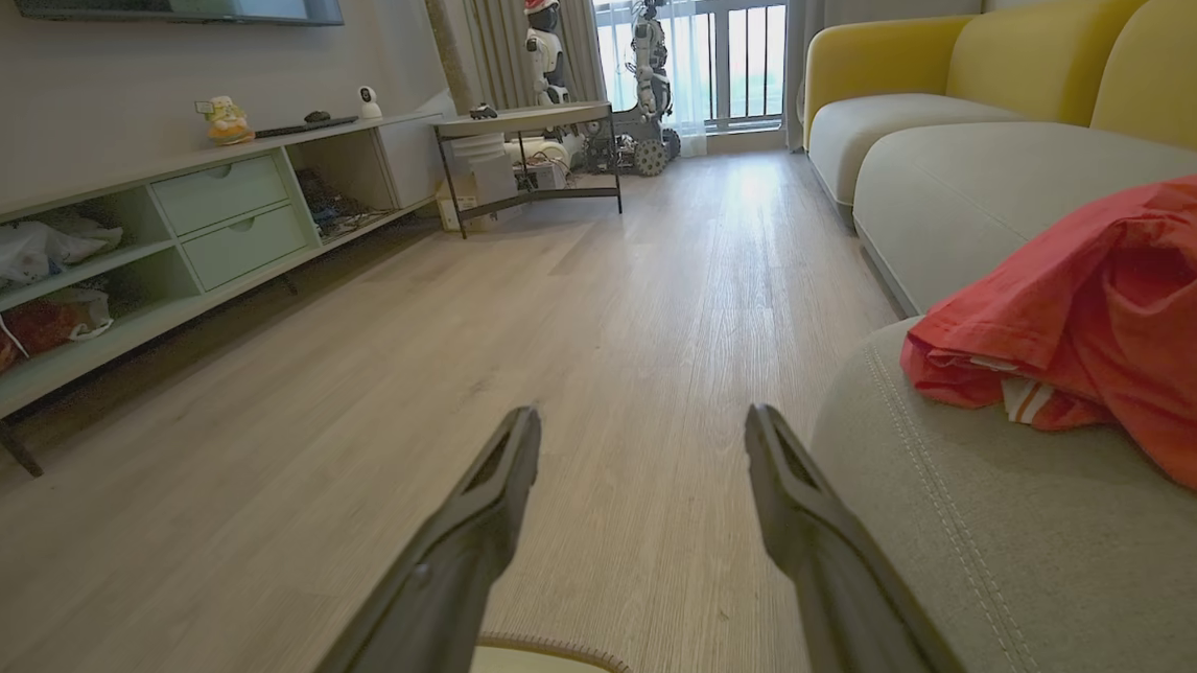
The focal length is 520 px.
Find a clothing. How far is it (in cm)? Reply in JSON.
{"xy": [1143, 314], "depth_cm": 23.0}
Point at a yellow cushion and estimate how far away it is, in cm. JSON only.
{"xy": [1031, 49], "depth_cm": 164.3}
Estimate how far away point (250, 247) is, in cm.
152.6
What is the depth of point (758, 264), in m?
1.647
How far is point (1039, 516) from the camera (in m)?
0.264
